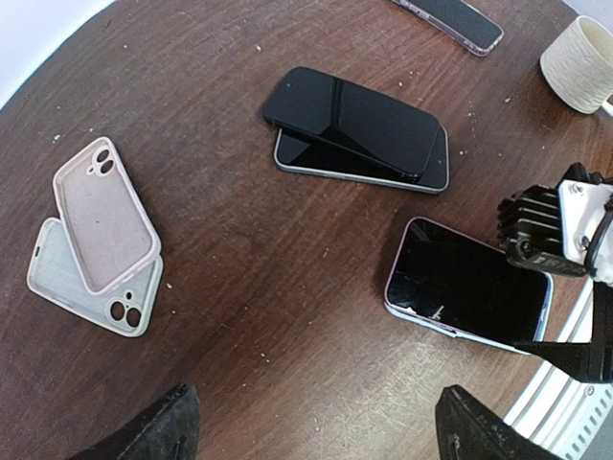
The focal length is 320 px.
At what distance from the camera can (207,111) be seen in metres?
0.278

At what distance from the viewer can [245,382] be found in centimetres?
22.7

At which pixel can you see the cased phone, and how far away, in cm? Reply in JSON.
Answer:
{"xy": [469, 287], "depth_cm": 22.7}

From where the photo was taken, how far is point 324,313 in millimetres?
240

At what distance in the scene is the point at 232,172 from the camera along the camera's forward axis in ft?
0.865

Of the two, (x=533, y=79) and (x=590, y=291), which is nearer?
(x=590, y=291)

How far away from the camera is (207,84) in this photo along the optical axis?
28.5 cm

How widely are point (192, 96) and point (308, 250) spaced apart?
0.192 metres

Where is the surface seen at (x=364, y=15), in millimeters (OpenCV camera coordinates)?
(57, -258, 309)

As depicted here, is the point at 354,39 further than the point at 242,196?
Yes

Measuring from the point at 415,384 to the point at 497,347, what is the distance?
0.248 feet

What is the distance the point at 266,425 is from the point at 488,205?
0.859 feet

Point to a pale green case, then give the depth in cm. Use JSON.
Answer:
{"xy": [91, 287], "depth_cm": 21.4}

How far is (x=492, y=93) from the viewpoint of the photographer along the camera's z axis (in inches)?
11.30

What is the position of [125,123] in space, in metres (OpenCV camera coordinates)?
(-0.193, -0.119, 0.277)

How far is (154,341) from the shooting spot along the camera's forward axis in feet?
0.763

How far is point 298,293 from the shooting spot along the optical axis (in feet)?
0.796

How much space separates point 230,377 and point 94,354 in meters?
0.131

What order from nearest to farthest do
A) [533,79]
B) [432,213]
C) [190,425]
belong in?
1. [190,425]
2. [432,213]
3. [533,79]

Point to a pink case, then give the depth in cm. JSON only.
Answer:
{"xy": [103, 213], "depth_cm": 24.1}
